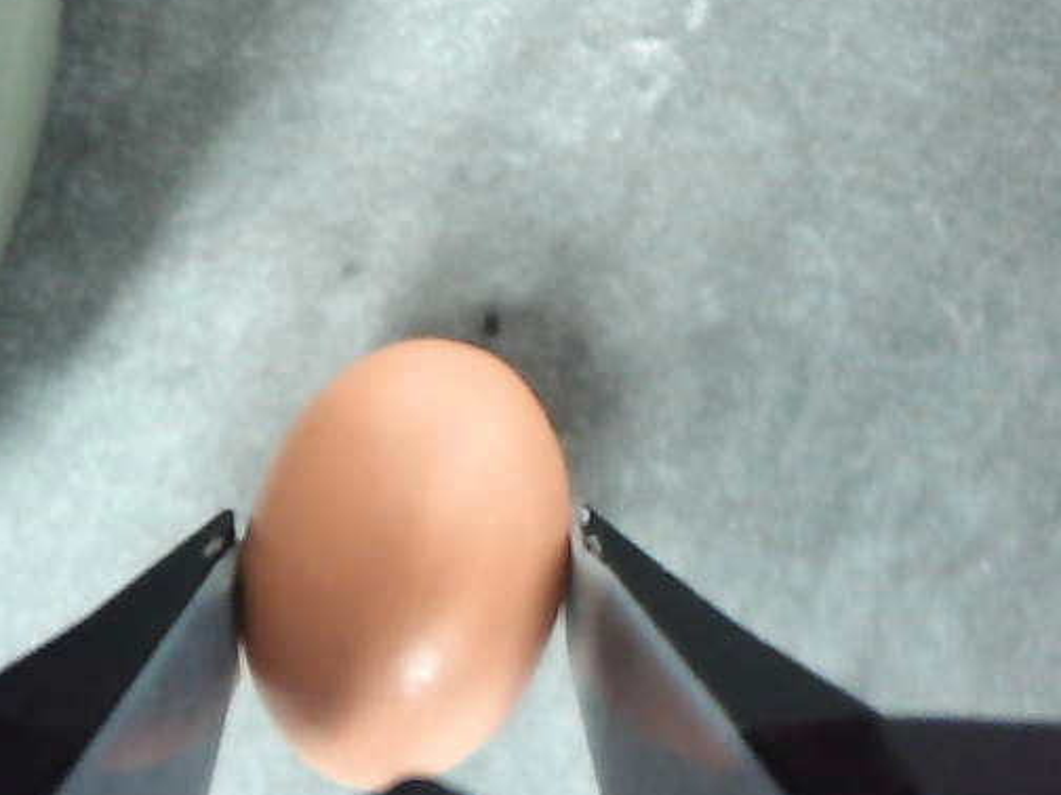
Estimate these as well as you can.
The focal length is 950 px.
**Question:** Measure the width of the egg at pixel [403, 566] from the image.
**Answer:** 39 millimetres

**Question:** How long does the egg at pixel [403, 566] measure from end to end?
**Answer:** 56 millimetres

**Question:** The egg at pixel [403, 566] is how far from the camera?
**Answer:** 108 millimetres

